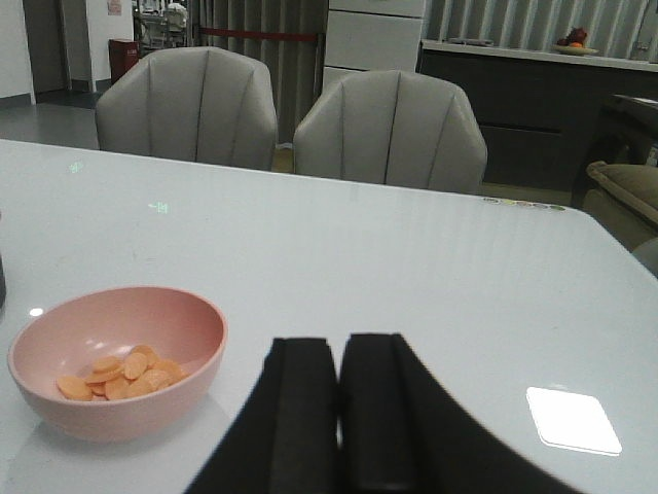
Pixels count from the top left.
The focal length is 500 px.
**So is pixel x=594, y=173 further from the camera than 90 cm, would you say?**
yep

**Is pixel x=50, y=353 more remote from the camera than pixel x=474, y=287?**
nope

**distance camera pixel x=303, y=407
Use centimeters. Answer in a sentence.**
Relative to the camera, pixel x=303, y=407 sits at a depth of 9.1 cm.

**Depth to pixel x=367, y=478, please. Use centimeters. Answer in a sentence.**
Pixel x=367, y=478 sits 7.9 cm from the camera.

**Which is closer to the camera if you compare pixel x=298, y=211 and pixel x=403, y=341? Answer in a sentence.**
Between pixel x=298, y=211 and pixel x=403, y=341, the one that comes first in depth is pixel x=403, y=341.

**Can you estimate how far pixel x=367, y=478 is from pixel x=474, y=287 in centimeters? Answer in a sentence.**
The straight-line distance between pixel x=474, y=287 and pixel x=367, y=478 is 52.4 cm.

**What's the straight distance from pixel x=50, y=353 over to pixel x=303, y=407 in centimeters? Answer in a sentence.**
Going straight from pixel x=50, y=353 to pixel x=303, y=407 covers 33.3 cm.

